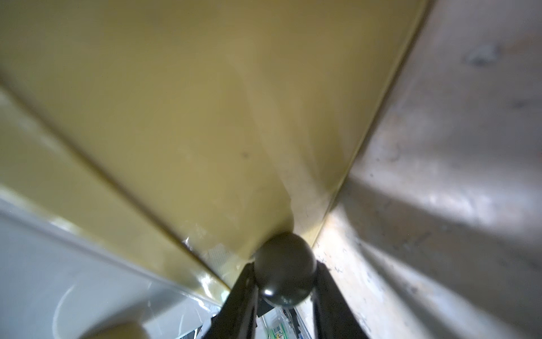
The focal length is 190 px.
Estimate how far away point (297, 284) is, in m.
0.076
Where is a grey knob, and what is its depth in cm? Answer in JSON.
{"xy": [284, 263], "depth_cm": 7.7}
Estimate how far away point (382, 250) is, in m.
0.077
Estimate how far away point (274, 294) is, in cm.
7.6
